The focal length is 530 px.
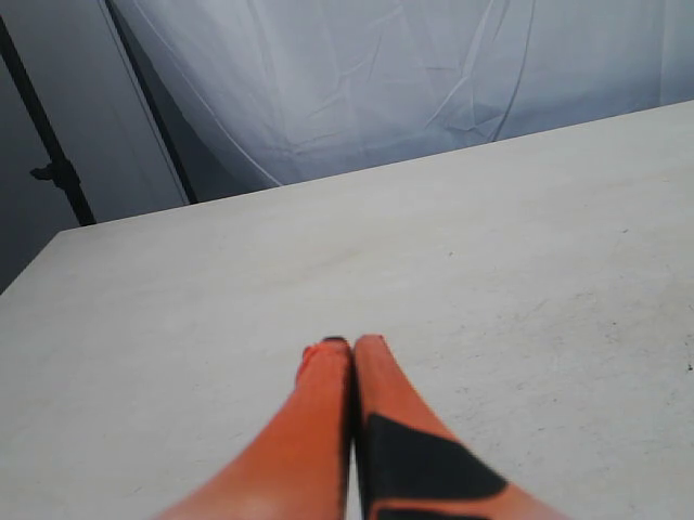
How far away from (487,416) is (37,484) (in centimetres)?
30.2

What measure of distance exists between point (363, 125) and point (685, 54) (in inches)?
17.41

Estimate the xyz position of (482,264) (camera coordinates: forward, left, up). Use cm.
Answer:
(47.6, -12.2, -2.6)

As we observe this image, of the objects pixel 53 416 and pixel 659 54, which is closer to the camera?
pixel 53 416

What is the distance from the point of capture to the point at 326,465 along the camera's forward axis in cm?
7.0

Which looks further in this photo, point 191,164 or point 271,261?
point 191,164

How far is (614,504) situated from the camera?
0.277 m

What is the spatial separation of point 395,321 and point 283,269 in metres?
0.154

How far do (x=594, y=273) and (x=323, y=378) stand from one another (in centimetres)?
39.7

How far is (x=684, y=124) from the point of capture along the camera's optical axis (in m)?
0.645

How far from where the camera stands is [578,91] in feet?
2.459

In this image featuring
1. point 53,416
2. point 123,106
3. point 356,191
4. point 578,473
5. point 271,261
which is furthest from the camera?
point 123,106

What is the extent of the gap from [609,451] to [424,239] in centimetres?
26.7

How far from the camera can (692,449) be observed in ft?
0.966

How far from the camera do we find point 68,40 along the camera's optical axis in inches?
30.89

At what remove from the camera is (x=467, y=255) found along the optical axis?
495mm

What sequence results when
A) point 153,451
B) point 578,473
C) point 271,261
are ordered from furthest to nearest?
point 271,261 → point 153,451 → point 578,473

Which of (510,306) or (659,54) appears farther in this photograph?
(659,54)

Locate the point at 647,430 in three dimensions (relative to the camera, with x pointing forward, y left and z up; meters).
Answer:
(0.309, -0.174, -0.112)

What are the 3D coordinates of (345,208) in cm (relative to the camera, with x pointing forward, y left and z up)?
(63.6, 0.0, 3.3)

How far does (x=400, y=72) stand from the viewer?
732 millimetres

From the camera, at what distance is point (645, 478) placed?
0.286 m

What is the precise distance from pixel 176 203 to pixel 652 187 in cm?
71.1
